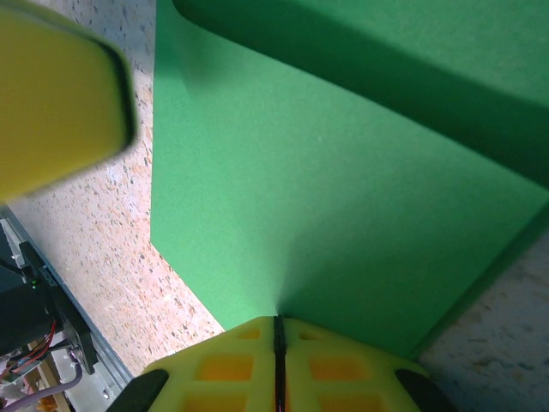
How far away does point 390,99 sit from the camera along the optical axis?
0.053m

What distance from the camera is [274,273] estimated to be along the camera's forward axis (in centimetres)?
8.6

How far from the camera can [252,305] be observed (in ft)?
0.324

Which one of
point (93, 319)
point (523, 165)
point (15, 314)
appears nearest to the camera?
point (523, 165)

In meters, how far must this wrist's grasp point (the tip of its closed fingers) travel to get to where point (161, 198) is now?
0.063

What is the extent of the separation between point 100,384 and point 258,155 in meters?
0.370

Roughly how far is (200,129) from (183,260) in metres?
0.054

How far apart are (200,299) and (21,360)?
0.347 metres

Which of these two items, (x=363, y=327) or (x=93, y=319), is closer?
(x=363, y=327)

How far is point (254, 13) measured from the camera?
66 mm

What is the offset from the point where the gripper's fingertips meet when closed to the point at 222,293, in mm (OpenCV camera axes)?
(-19, -7, 16)

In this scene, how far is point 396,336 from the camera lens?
6.5 centimetres

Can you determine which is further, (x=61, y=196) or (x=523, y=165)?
(x=61, y=196)

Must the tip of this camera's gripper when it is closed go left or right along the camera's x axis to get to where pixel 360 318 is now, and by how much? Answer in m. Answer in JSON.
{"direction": "right", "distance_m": 0.016}

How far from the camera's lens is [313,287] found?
7.7 cm

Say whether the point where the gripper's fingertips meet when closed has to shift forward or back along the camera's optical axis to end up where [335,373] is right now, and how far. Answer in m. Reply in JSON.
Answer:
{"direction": "back", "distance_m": 0.023}

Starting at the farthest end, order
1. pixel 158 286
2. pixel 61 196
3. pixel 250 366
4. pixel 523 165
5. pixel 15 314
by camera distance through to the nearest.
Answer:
pixel 15 314 > pixel 61 196 > pixel 158 286 > pixel 250 366 > pixel 523 165

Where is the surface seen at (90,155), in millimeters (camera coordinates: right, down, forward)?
(-25, -7, 46)

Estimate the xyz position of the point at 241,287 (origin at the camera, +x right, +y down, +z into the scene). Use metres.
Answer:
(-0.010, 0.023, 0.100)

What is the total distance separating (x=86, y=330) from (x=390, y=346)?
33.8 centimetres

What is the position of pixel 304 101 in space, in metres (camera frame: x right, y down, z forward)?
(0.005, -0.020, 0.063)

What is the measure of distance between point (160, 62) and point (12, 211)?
19.12 inches

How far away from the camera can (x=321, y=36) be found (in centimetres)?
5.7

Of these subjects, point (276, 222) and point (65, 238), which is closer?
point (276, 222)

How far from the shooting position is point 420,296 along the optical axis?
5.9cm

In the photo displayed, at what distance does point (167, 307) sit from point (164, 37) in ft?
0.369

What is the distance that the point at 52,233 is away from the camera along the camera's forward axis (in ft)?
0.961
